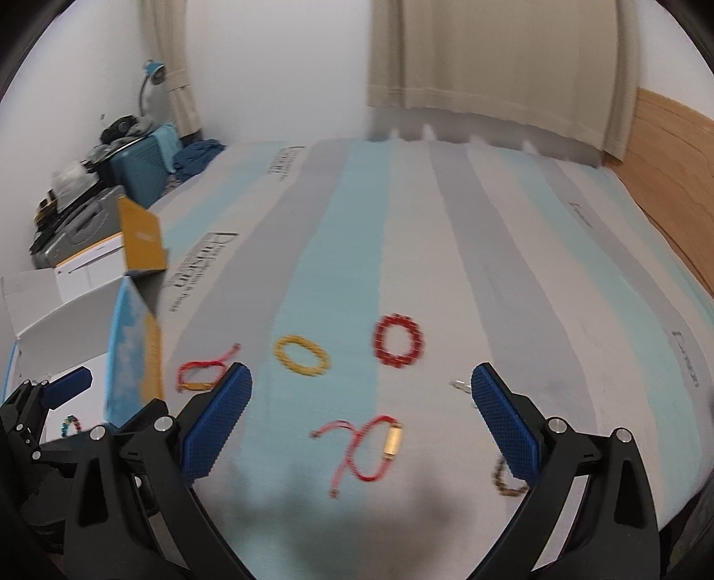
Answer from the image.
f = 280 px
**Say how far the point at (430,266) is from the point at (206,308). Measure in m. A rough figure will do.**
That's roughly 0.39 m.

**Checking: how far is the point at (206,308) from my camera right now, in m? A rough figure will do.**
The point at (206,308) sits about 0.40 m away.

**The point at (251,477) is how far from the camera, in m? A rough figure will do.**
Around 0.22 m.

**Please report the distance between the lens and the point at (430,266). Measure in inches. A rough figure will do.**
Maybe 19 in.

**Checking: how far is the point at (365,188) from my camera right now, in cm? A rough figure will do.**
I'd estimate 74 cm.

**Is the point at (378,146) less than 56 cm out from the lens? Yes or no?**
no

